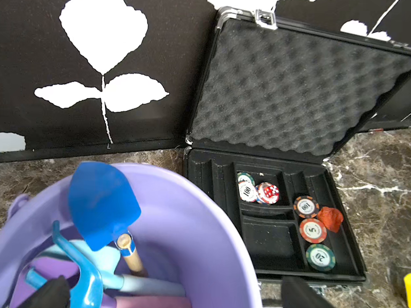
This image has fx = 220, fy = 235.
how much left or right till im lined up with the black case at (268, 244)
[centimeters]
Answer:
16.0 cm to the right
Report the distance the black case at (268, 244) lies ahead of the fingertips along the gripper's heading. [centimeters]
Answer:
21.5 cm
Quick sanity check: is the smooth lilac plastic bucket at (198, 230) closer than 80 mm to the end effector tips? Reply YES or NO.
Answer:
NO
